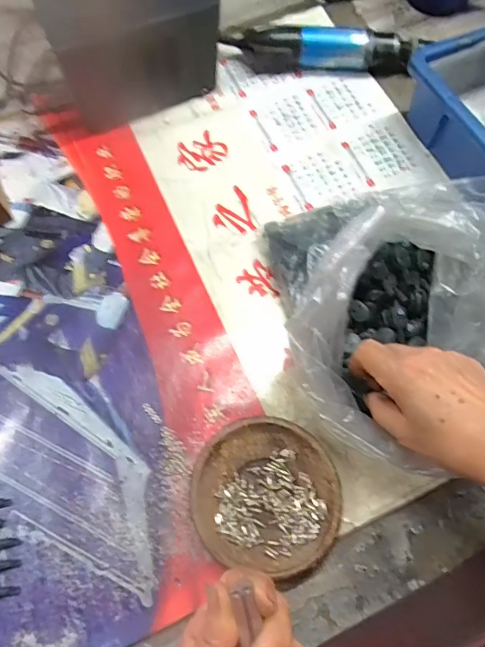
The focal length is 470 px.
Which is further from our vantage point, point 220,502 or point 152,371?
point 152,371

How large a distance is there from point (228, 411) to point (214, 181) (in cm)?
23.9

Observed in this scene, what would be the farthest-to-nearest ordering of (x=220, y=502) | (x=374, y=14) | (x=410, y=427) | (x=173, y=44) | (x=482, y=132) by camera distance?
1. (x=374, y=14)
2. (x=173, y=44)
3. (x=482, y=132)
4. (x=220, y=502)
5. (x=410, y=427)

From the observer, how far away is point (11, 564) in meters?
0.35

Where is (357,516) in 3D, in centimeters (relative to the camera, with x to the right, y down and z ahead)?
(8.9, 15.0, 36.2)

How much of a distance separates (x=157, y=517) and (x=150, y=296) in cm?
19.2

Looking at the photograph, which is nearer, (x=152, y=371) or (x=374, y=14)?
(x=152, y=371)

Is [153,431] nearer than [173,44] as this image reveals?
Yes

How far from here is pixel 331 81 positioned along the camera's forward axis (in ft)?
1.72

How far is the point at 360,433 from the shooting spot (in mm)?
344

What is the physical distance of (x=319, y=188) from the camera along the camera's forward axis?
18.86 inches

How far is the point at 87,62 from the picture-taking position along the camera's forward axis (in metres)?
0.45

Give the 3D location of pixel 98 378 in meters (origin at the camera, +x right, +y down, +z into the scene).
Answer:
(-0.126, 0.048, 0.409)

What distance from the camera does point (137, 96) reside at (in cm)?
48.3

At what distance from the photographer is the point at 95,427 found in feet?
1.29

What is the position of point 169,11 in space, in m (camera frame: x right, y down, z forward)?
(-0.069, -0.293, 0.438)

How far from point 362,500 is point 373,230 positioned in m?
0.21

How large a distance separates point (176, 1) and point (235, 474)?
1.423 feet

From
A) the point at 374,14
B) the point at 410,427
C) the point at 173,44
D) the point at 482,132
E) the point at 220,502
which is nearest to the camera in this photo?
the point at 410,427

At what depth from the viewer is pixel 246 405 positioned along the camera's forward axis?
397 mm

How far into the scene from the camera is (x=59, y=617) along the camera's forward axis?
1.114 feet

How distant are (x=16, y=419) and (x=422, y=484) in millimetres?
341

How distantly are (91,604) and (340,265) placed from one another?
0.31 meters
